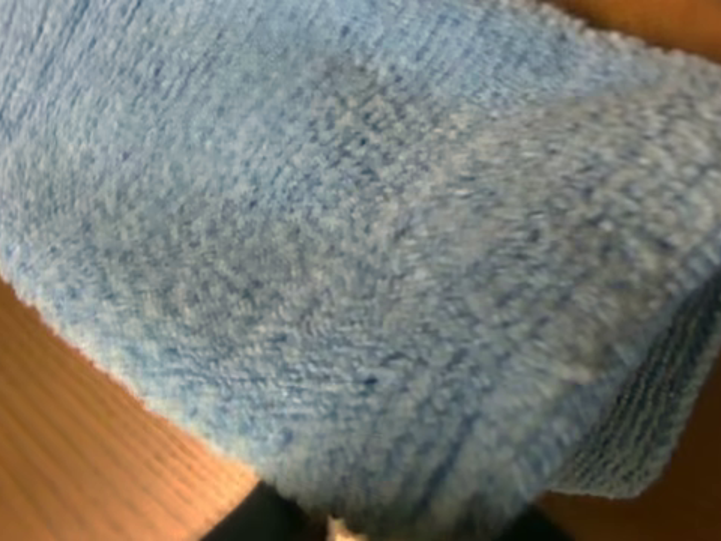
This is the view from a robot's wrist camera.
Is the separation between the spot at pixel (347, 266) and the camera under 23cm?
Yes.

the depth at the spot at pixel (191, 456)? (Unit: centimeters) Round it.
~14cm.

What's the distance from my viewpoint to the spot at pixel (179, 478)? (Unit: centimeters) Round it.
~14cm.

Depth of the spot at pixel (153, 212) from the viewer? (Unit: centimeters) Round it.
~12cm.

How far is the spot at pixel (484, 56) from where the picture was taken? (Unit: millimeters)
~98mm.

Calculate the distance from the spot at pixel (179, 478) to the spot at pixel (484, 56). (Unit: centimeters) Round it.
~13cm.

